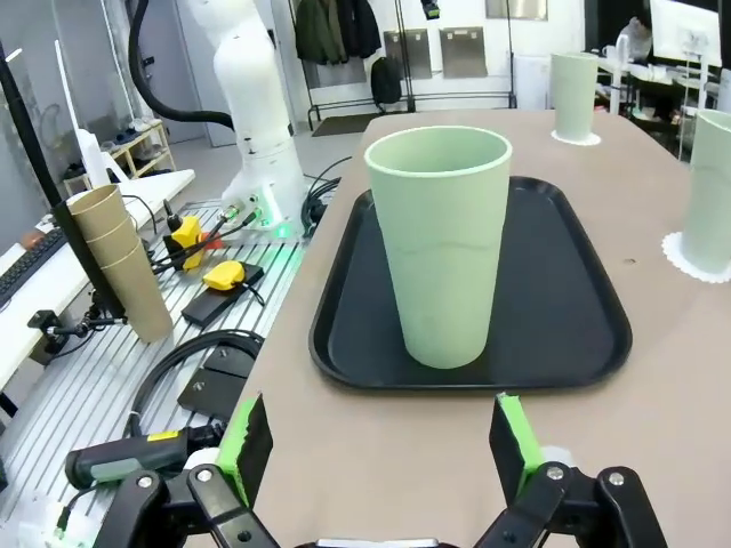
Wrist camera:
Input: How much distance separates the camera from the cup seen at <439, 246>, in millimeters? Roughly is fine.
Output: around 230 mm
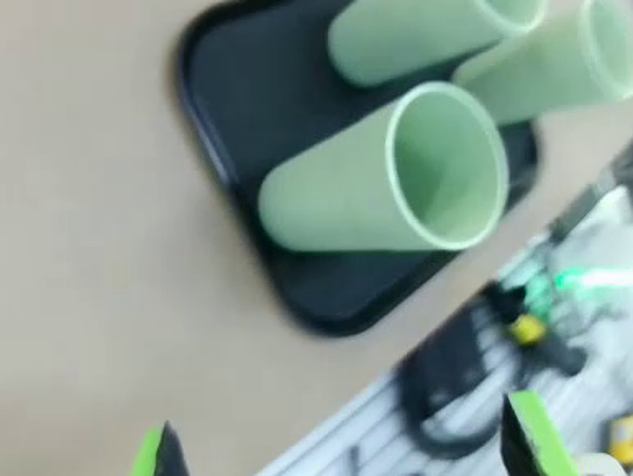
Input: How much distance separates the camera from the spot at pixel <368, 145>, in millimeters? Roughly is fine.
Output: around 296 mm
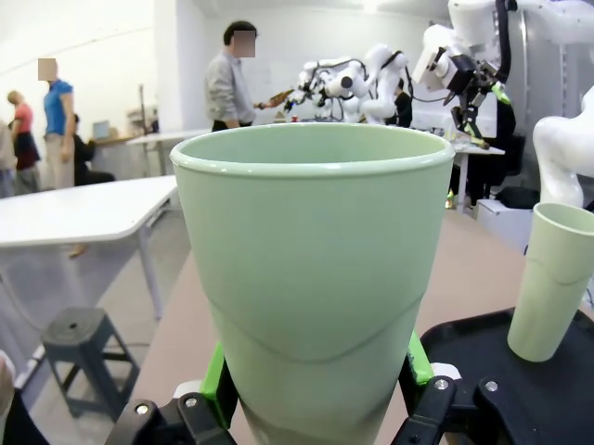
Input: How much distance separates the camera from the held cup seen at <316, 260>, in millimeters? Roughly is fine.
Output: around 63 mm
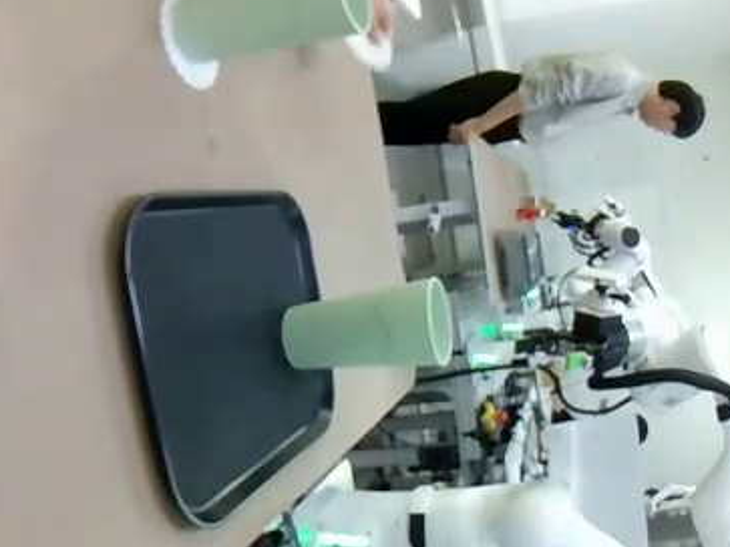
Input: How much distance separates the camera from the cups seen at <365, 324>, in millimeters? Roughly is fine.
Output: around 701 mm
